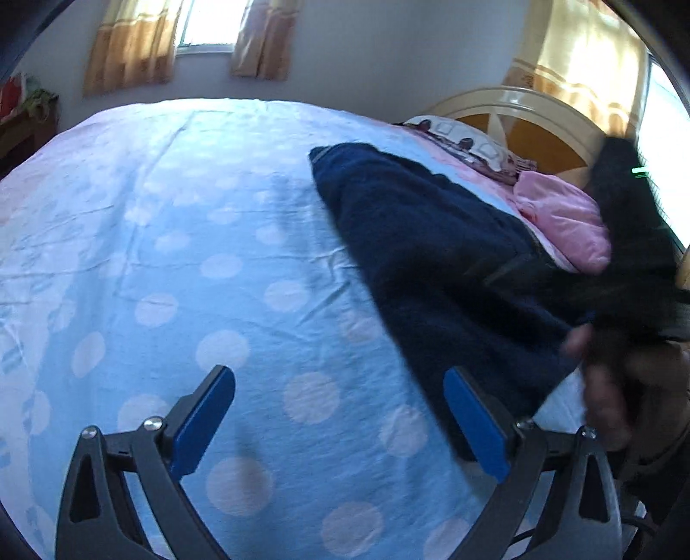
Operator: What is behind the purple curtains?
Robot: The curtains are yellow-gold, not purple; windows are behind them.
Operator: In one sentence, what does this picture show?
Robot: A dark navy cloth lies on a bed covered by a light blue sheet with pale dots, with two gripper jaws in the foreground and a blurry hand holding a dark device on the right.
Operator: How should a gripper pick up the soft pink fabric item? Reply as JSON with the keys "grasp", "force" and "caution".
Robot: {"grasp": "pinch a raised fold of the fabric", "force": "gentle but firm", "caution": "lift slowly so it does not snag on nearby things"}
Operator: If I drew a straight line from the bed at x=216, y=267 to the spot at x=276, y=131, how long would it be? Use millimetres. Roughly is fine. Answer in JSON.
Robot: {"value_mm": 420}
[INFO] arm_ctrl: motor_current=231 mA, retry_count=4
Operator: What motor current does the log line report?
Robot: 231 mA
